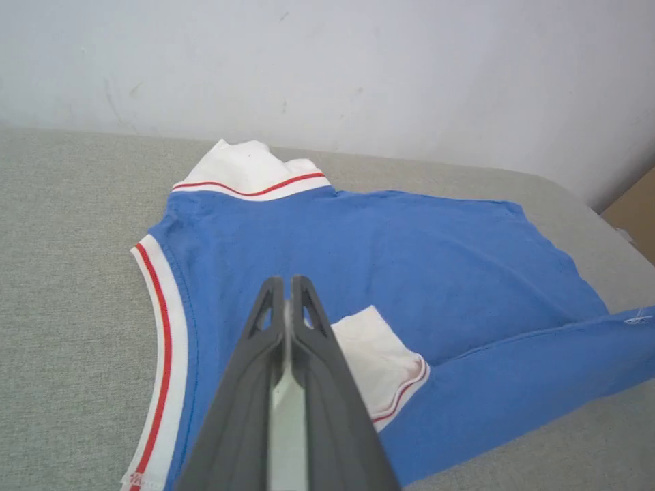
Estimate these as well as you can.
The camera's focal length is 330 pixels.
Question: For this image, determine the depth of point (x=161, y=448). In meters, please. Tell me briefly.
Answer: 0.174 metres.

Question: Estimate how far from the lens point (x=57, y=443) is. In meters, please. Answer in a sentence.
Answer: I'd say 0.161 metres.

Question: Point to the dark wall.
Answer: I can't answer that: there isn't a dark wall in the photo.

Question: Which of the two, point (x=147, y=181) or the wall near (x=273, y=55), is further from the camera? Answer in a sentence.
Answer: The wall near (x=273, y=55) is further away.

